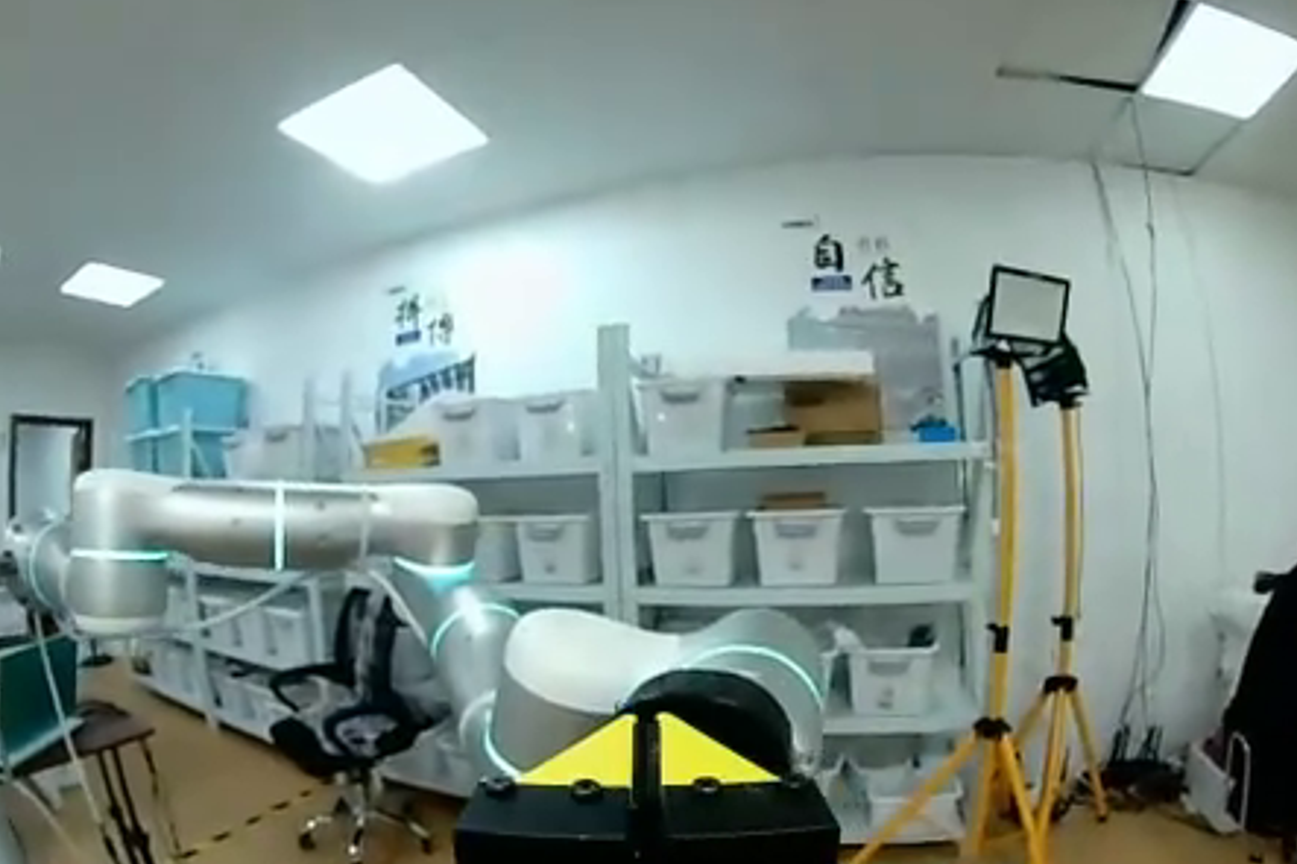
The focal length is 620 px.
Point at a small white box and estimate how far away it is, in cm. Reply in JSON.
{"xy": [692, 546], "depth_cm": 188.2}
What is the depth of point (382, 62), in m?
1.50
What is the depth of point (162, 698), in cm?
295.6
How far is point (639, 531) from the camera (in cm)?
198.2
